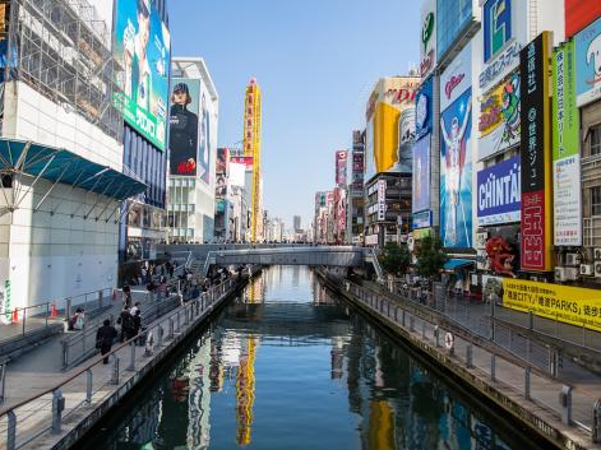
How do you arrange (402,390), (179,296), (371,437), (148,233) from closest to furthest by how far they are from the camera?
(371,437)
(402,390)
(179,296)
(148,233)

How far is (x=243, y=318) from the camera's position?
43.7 meters

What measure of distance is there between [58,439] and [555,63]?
29357 millimetres

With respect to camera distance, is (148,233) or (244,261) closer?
(244,261)

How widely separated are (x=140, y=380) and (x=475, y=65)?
41.1m

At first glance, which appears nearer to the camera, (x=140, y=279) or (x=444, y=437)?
(x=444, y=437)

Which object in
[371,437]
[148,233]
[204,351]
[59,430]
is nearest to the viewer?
[59,430]

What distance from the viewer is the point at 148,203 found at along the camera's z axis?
7024 cm

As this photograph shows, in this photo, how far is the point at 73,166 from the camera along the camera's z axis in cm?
2733

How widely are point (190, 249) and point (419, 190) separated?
99.3 ft

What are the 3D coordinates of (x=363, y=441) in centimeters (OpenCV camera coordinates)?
(173, 603, 1498)

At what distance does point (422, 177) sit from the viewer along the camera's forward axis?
68371 millimetres

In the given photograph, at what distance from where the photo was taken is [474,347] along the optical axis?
24.3 metres

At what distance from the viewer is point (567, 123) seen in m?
28.2

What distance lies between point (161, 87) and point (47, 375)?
5268cm

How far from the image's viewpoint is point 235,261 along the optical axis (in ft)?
195

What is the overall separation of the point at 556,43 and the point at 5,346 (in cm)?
3121

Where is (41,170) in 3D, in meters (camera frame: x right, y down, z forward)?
(-12.82, -2.71, 26.19)

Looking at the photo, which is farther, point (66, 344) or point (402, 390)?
point (402, 390)

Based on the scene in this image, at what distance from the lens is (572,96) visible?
27.6 metres

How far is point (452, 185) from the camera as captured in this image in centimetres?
5411

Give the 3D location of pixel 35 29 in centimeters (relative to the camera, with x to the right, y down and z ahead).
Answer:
(-1388, -1020, 2767)

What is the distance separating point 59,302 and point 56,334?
791 centimetres
